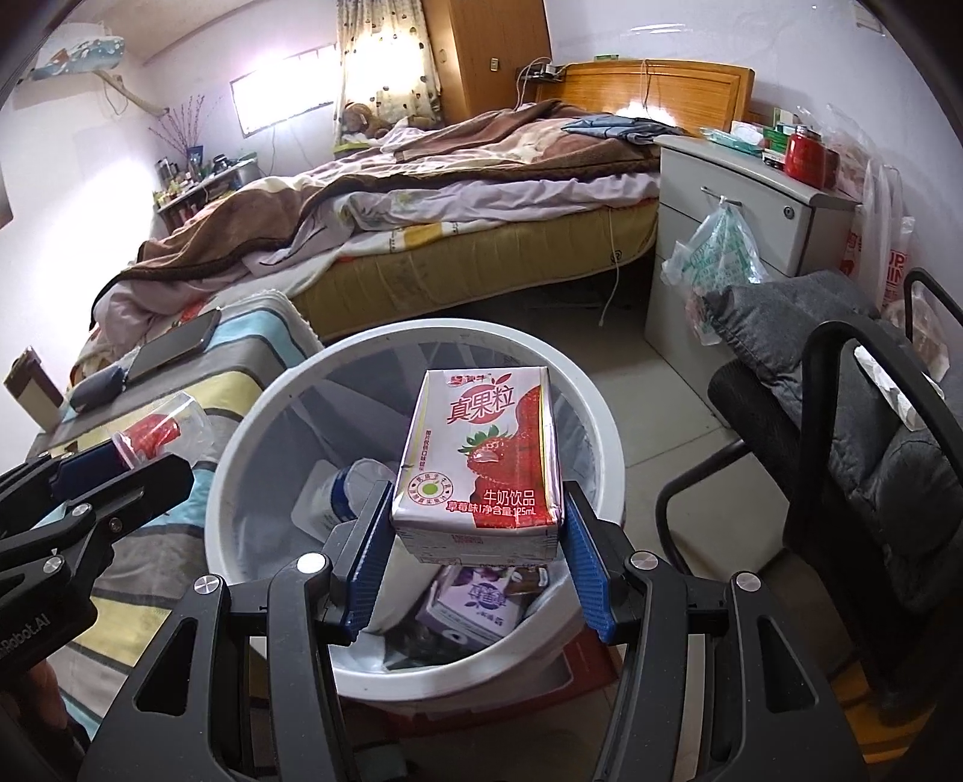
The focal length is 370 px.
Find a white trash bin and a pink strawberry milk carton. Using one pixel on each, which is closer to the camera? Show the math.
White trash bin: pixel (346, 405), depth: about 28.1 cm
Pink strawberry milk carton: pixel (479, 484), depth: about 11.2 cm
Depths: 11.2 < 28.1
Closer: pink strawberry milk carton
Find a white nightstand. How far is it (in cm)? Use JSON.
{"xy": [714, 169], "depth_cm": 48.0}
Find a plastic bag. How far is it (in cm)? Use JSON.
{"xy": [720, 256], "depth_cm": 52.2}
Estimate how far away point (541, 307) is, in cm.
107.8
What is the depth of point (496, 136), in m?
1.21
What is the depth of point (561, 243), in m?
0.74
